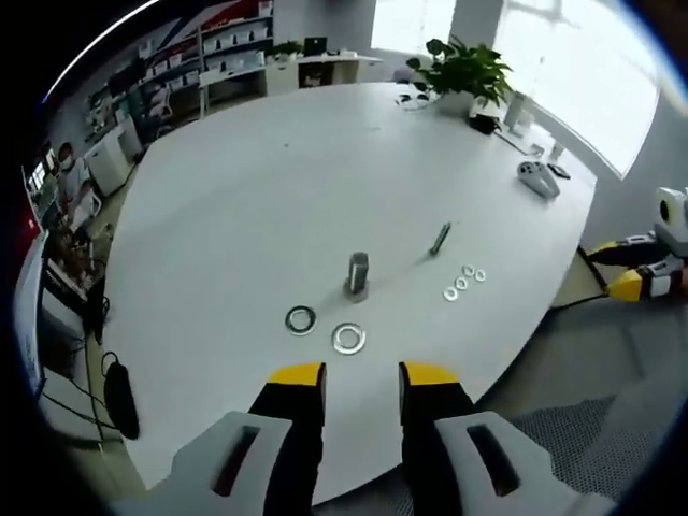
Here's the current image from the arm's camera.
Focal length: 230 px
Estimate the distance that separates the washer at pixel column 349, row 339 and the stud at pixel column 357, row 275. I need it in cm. roughly 7.3 centimetres
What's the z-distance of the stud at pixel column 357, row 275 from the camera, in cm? roughly 22.8 centimetres
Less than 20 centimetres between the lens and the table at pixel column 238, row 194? no
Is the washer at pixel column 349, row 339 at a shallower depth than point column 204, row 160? yes
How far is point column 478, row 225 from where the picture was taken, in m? roughly 0.358 metres
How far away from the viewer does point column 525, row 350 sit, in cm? roughly 24.0 centimetres
